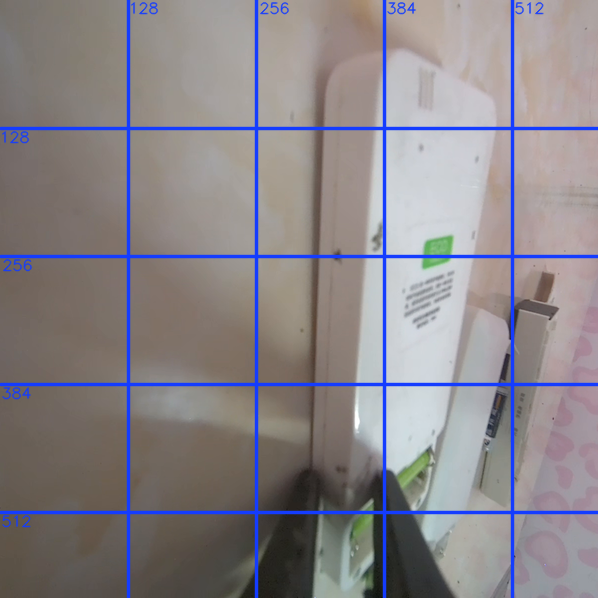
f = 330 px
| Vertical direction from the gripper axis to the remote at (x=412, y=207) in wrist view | up |
